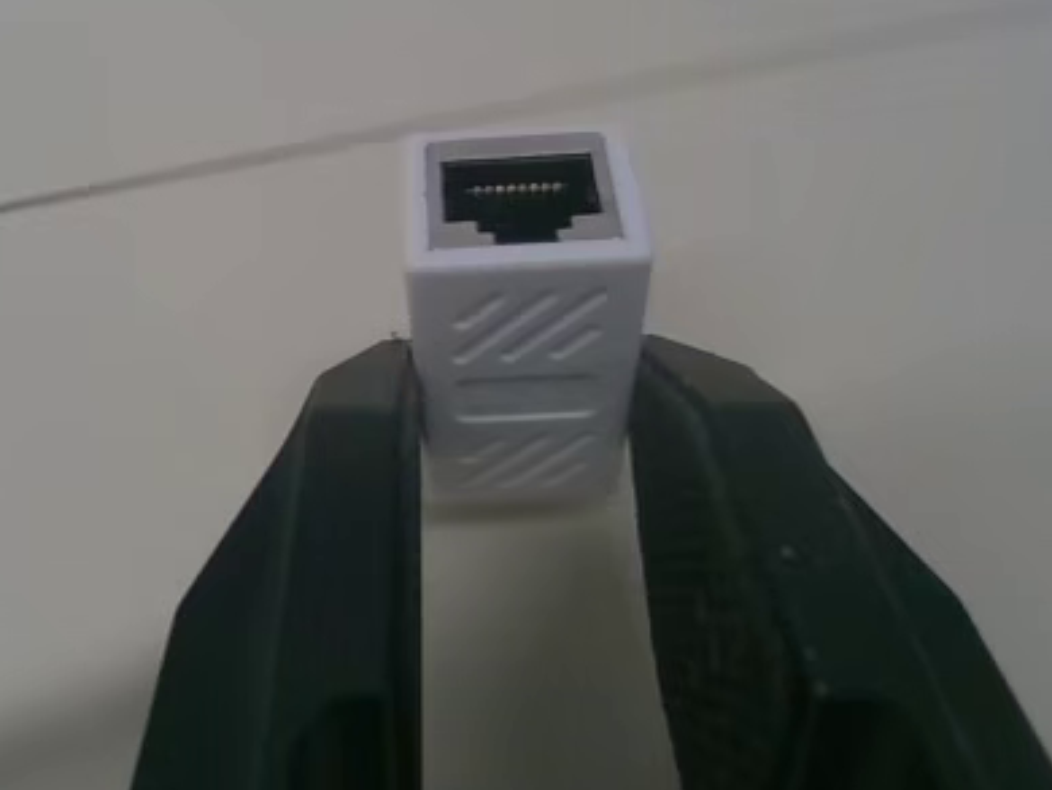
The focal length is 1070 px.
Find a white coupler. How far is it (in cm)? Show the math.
Location: (521, 332)
Endpoints: (411, 319), (643, 319)
Apparent size = 643 - 411 = 232 px
Real size ≈ 2.0 cm
Depth = focal length · real size / apparent size = 1070 · 2.0 / 232 = 9.2 cm
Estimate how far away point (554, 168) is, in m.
0.093
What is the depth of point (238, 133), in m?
0.160
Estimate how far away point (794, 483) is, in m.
0.069
